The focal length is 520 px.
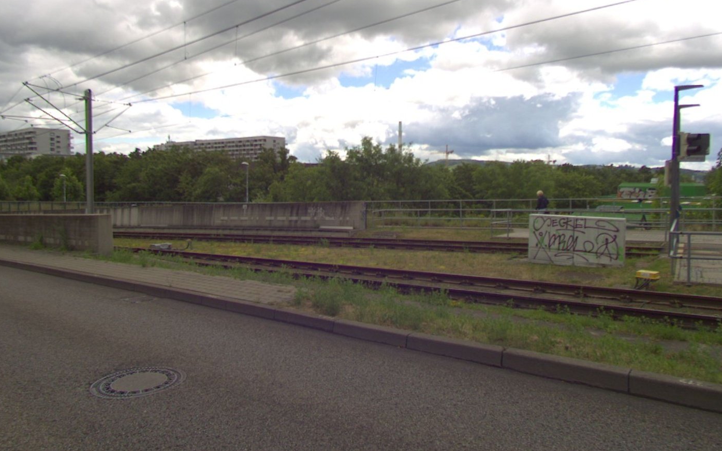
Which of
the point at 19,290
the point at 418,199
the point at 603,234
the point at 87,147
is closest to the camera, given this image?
the point at 19,290

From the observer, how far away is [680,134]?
1286 centimetres

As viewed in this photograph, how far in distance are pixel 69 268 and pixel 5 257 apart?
4769 mm

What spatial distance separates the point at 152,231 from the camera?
30.8 meters

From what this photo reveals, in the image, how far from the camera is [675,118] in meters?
12.8

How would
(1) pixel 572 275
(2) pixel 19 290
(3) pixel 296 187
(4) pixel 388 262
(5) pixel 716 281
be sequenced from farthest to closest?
1. (3) pixel 296 187
2. (4) pixel 388 262
3. (1) pixel 572 275
4. (5) pixel 716 281
5. (2) pixel 19 290

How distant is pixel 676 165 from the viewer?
12.9 meters

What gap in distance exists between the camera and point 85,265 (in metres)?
11.6

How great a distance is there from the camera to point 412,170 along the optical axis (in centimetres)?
3199

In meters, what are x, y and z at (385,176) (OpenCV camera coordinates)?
(1.56, -3.15, 33.58)

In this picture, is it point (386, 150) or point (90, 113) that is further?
point (386, 150)

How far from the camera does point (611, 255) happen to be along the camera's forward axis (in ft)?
42.9

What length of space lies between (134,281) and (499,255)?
10.7 m

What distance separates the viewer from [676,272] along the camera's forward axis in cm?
1087

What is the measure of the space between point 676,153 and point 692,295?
5295 mm

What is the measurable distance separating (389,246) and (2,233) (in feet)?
46.0

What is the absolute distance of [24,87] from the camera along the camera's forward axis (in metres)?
23.0

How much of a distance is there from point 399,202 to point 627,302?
2268 centimetres

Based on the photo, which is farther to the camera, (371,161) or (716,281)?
(371,161)

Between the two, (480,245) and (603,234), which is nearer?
(603,234)

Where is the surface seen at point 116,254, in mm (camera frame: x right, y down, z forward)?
(-5912, 695, 12217)

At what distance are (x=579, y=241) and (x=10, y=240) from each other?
18.3 m

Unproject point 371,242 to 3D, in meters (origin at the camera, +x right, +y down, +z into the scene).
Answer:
(0.42, 0.65, 20.69)
